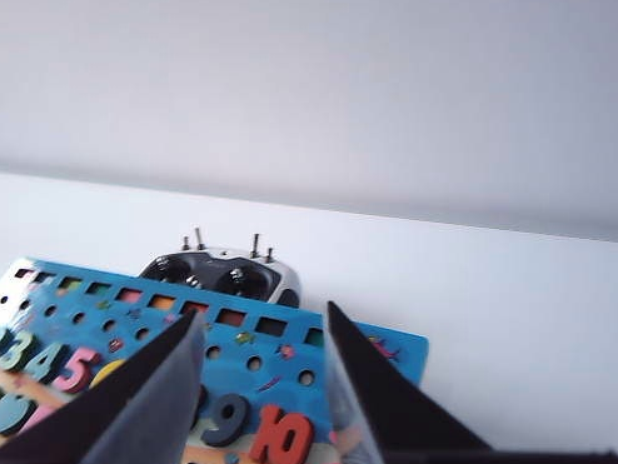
What distance separates point [250, 155] from the camera in inches? Roughly is fine.
Answer:
29 inches
At what distance from the camera does point [455, 372] appear in inches? Roughly is fine.
Answer:
19 inches
Compute the norm of the vector from point [593, 79] to point [169, 135]. Report lengths in inches. Roughly is fine.
Answer:
20 inches
Taking depth into account, what's the distance between point [556, 245] and point [250, 155] in inches? Roughly is fine.
Answer:
15 inches
Point [169, 135] or point [593, 79], which one's closer?
Answer:
point [593, 79]
Work out how far point [393, 6] is from the camera's viewpoint. Report lengths in inches. Roughly is fine.
Answer:
22 inches
Quick one: depth of point [556, 245] in inches? Roughly is fine.
Answer:
24 inches
How far away does point [607, 198] sit from the point where this was shot in inches? Roughly is fine.
Answer:
24 inches
